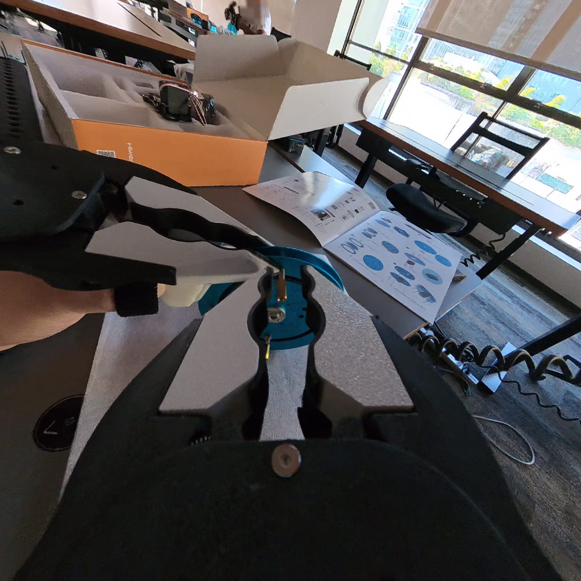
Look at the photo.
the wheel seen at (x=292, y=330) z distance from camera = 22.2cm
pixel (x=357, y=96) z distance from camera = 51.6cm
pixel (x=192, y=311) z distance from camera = 25.4cm
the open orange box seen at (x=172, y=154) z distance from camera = 36.6cm
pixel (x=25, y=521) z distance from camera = 13.2cm
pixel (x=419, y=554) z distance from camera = 3.9cm
